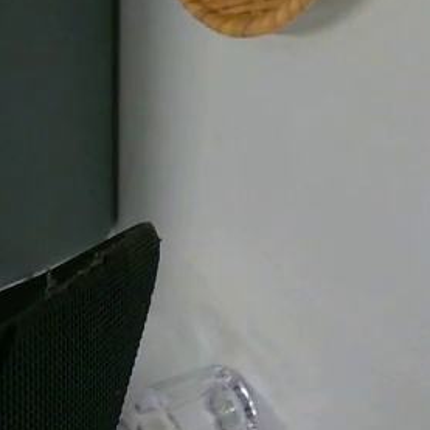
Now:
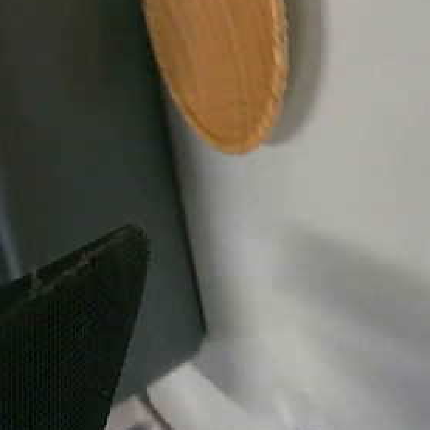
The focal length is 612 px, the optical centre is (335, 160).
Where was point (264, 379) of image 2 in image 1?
[182, 293]
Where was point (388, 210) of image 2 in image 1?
out of view
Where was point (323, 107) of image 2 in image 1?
[379, 7]
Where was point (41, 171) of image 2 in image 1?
out of view
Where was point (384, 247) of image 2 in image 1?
[412, 213]
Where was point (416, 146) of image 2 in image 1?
out of view
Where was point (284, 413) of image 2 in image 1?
[199, 336]
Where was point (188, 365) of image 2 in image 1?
hidden
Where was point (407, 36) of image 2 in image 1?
out of view
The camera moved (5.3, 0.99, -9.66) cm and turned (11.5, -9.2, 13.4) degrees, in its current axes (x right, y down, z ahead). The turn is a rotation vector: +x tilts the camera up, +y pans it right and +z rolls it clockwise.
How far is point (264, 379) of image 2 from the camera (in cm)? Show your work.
Same point in image 1: (182, 293)
Lens distortion: small
Without the rotation = (182, 293) rotated by (-11.5, 9.2, -13.4) degrees = (327, 446)
Parallax in y = 446 - 379 = 67 px
Pixels from centre = 446 - 160 = 286 px
Depth = (focal length × move down - pixels from centre × move ahead) / parallax = (612 × 0.99 - 286 × (-9.66)) / 67 = (605.88 - (-2762.76)) / 67 = 3368.64 / 67 = 50.3 cm
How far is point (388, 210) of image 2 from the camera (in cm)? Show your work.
Same point in image 1: out of view, so can't triangulate
Depth ≈ 31.4 cm
